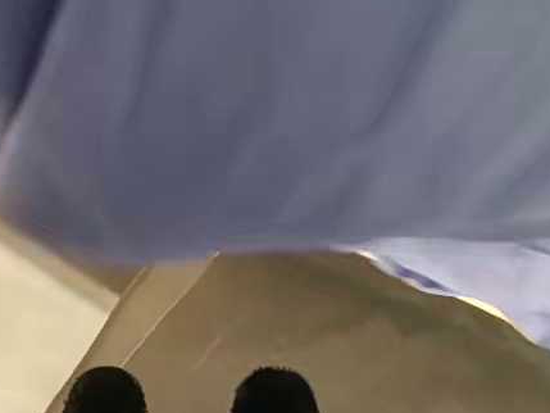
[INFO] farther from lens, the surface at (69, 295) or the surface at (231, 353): The surface at (69, 295).
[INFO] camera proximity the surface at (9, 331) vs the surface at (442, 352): The surface at (442, 352).
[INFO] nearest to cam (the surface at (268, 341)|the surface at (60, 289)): The surface at (268, 341).
